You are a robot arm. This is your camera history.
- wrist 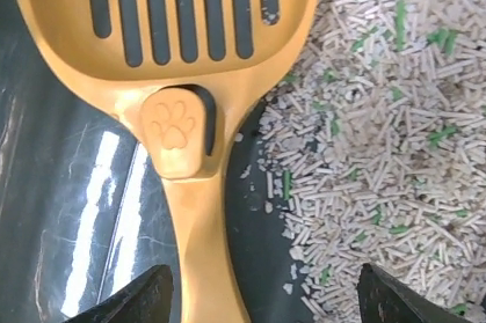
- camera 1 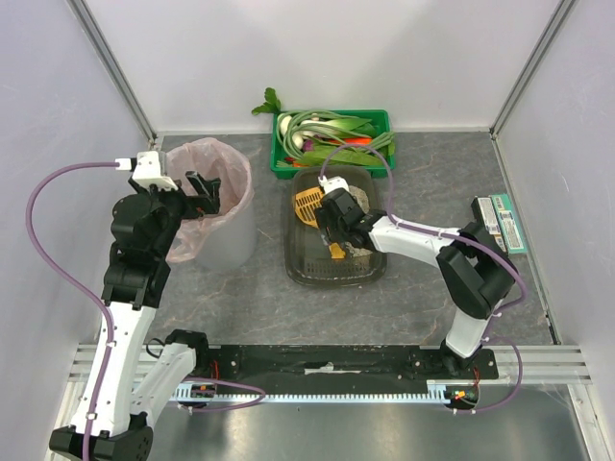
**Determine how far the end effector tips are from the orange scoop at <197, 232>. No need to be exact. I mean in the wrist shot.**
3cm.

